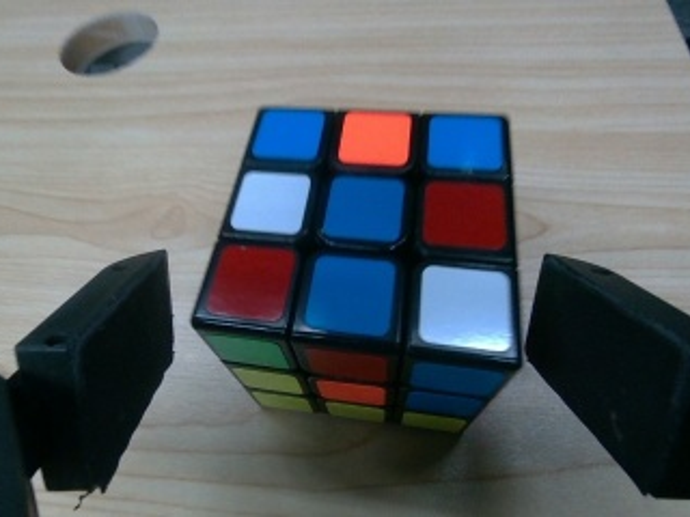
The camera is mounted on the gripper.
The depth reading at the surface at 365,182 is 9.0 cm.
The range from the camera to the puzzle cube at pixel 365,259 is 7.7 cm.
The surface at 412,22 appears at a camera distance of 21.1 cm.
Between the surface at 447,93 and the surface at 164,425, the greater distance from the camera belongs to the surface at 447,93.
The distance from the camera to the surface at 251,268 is 8.5 cm.
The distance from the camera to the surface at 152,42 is 22.8 cm.
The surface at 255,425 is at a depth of 12.5 cm.
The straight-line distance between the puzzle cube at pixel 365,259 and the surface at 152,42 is 21.2 cm.
